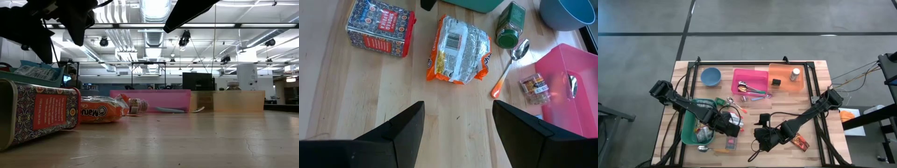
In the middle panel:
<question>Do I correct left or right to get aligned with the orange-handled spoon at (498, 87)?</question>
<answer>Hmm, right.</answer>
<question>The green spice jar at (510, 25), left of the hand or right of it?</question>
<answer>It's right for the green spice jar at (510, 25).</answer>
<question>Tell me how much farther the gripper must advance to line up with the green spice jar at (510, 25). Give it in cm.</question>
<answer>Close to 24.1 cm.</answer>
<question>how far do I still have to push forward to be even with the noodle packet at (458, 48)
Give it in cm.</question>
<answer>The noodle packet at (458, 48) is 16.2 cm ahead.</answer>
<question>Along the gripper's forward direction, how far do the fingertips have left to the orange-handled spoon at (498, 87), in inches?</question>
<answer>7.0 in forward.</answer>
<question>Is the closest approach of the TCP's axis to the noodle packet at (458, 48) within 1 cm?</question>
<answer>No.</answer>
